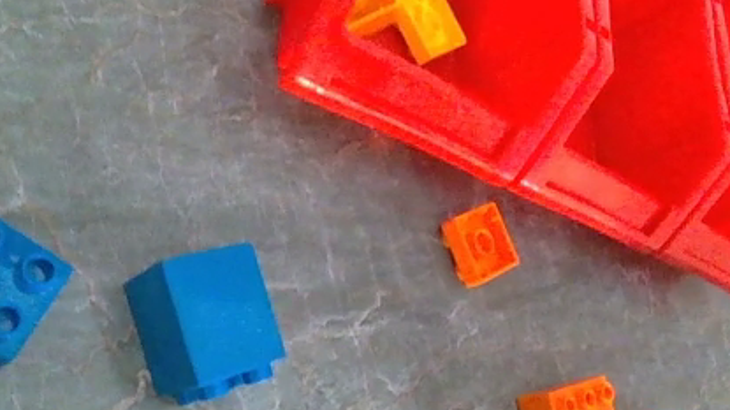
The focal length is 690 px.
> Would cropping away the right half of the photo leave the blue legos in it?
Yes.
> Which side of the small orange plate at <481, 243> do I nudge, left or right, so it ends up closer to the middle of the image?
Right.
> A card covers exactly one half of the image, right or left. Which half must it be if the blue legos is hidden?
Left.
